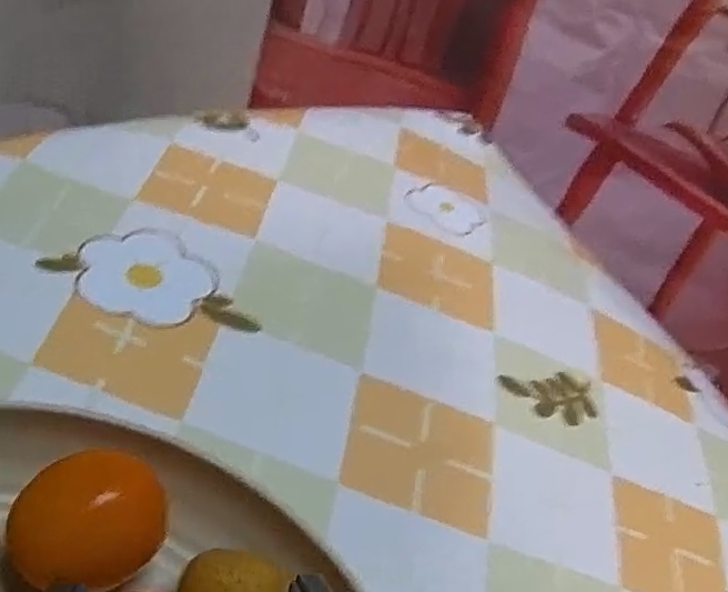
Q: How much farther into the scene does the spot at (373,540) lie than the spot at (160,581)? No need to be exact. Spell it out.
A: five centimetres
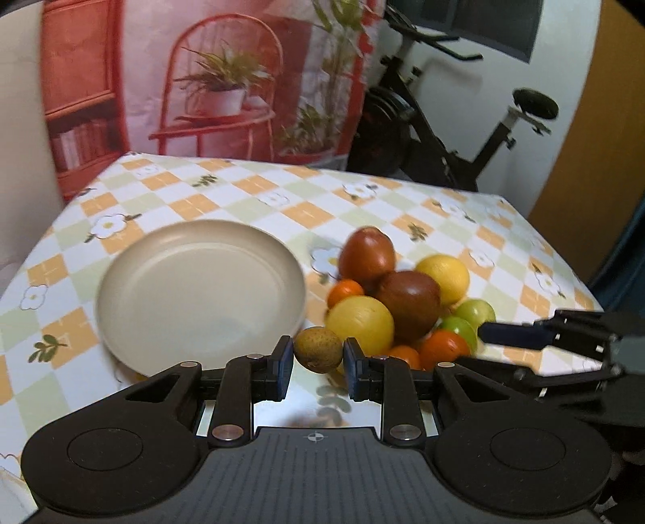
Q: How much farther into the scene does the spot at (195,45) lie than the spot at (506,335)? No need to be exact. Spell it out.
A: forty-one centimetres
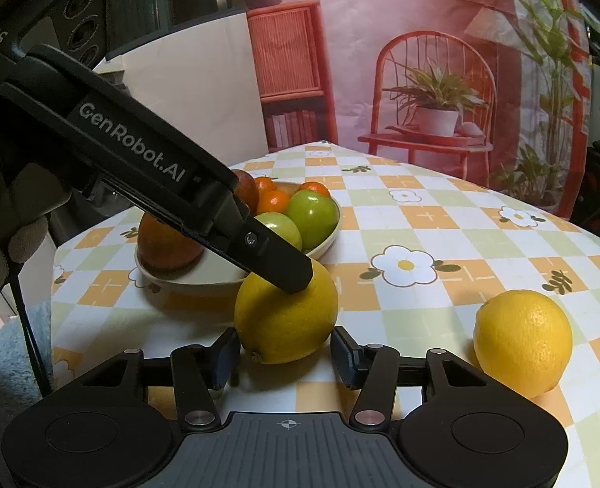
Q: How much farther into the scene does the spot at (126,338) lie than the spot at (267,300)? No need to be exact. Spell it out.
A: six centimetres
